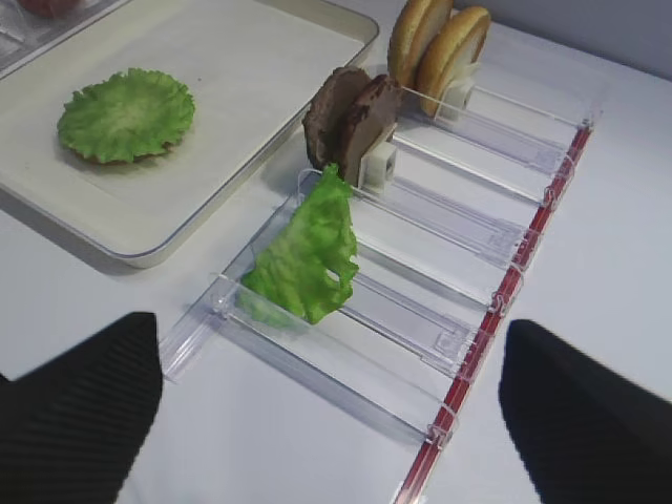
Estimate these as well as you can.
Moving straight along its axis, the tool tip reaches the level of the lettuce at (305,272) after 19.1 centimeters.
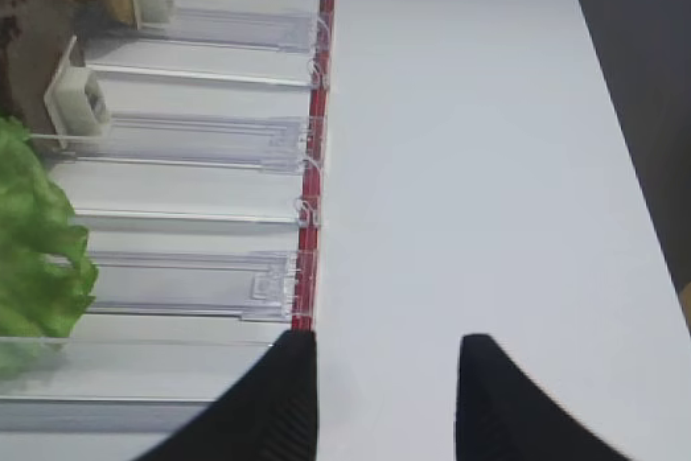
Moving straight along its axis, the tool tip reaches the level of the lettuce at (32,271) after 13.7 centimeters.
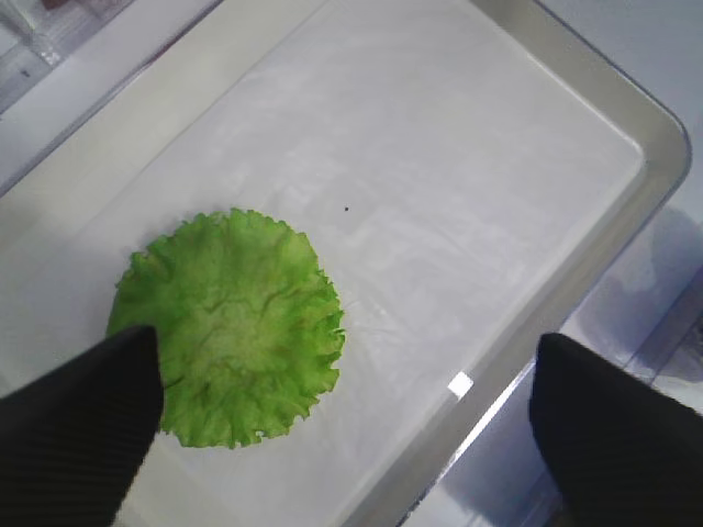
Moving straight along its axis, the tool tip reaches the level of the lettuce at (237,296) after 13.8 centimeters.
